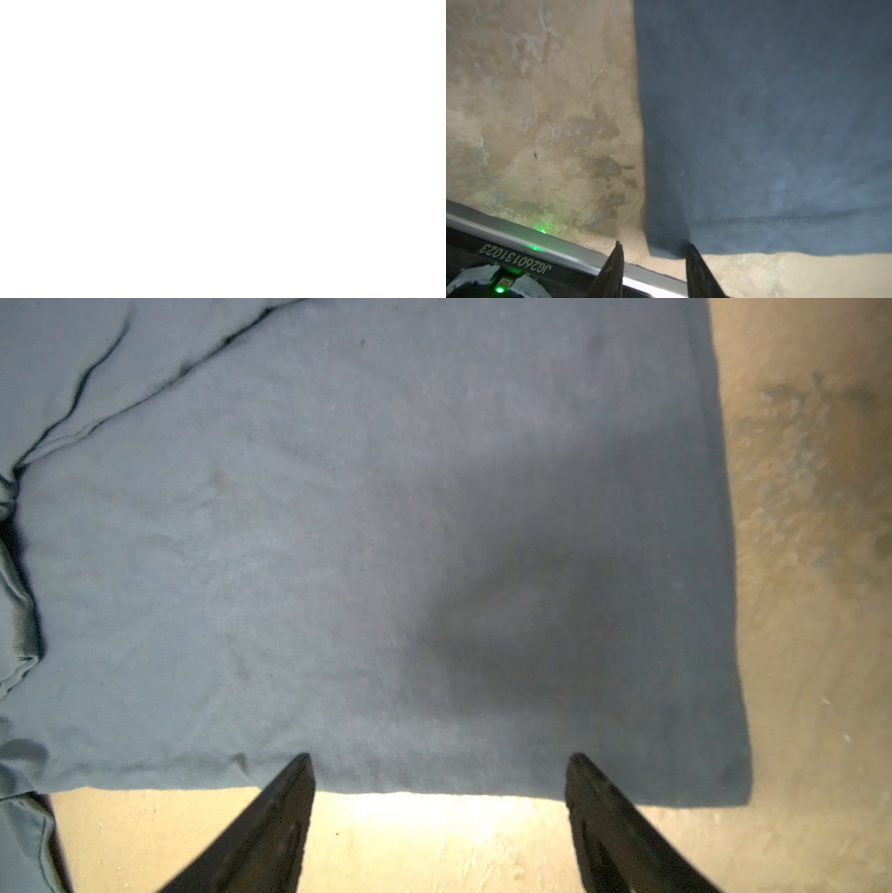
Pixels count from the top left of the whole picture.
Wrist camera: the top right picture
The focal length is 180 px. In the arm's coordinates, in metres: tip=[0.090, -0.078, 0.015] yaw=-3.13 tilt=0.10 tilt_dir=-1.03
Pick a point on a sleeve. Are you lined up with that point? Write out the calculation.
Sleeve: pixel (766, 122)
Where the gripper would land: (654, 239)
Offset right in the picture ≈ 0.048 m
Offset up in the picture ≈ 0.065 m
Picture right, in the arm's axes = (cos(yaw), sin(yaw)) = (cos(-3.13), sin(-3.13)) = (-1.000, -0.012)
Picture up, in the arm's axes = (-sin(yaw), cos(yaw)) = (0.012, -1.000)
Move = offset right × picture right + offset up × picture up = 0.048 × (-1.000, -0.012) + 0.065 × (0.012, -1.000) = (-0.047, -0.066) m
New position = tip + move = (0.090, -0.078) + (-0.047, -0.066) = (0.043, -0.144) m
Distance to move = √((-0.047)² + (-0.066)²) = 0.081 m
Lined up (within 0.02 m)? 0.081 ≥ 0.02, so no
